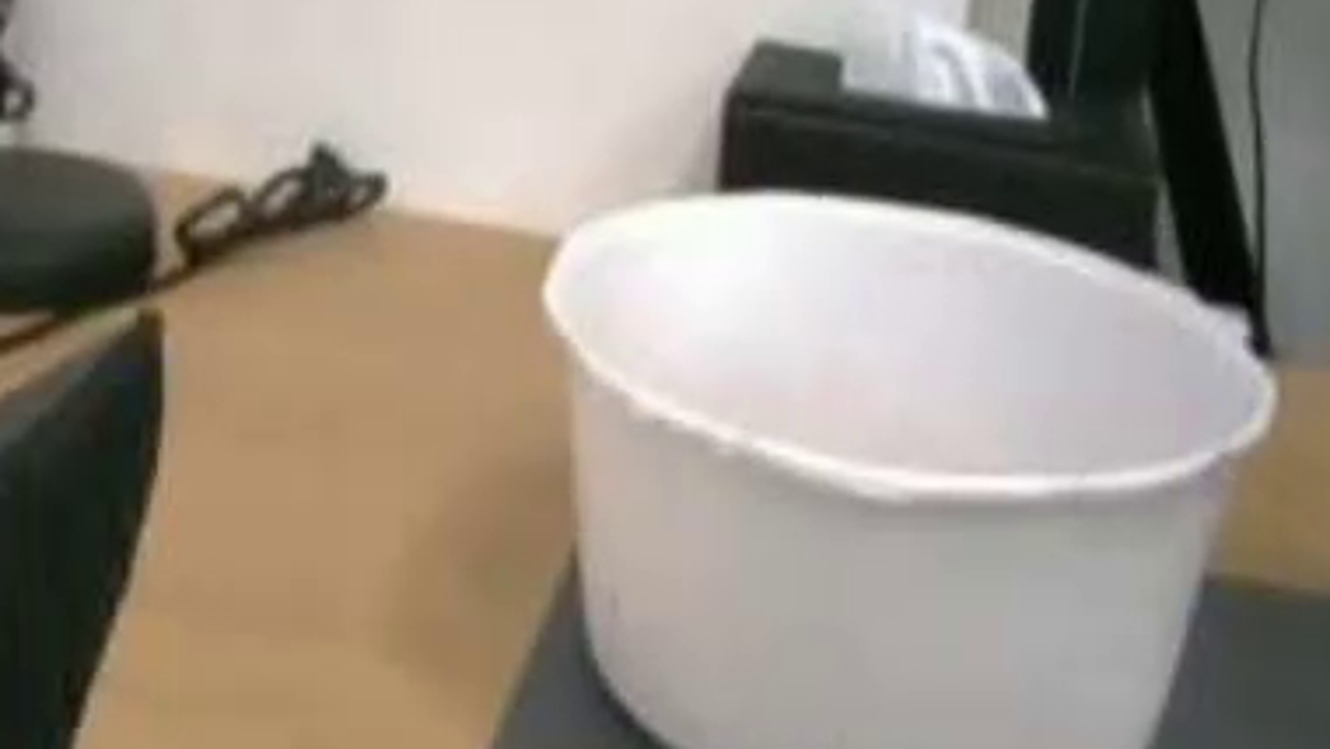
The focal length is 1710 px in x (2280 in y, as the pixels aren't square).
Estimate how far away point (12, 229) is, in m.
0.779
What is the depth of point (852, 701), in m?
0.466
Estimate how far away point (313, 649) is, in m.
0.554
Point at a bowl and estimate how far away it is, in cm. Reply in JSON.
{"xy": [911, 512], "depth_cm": 44.0}
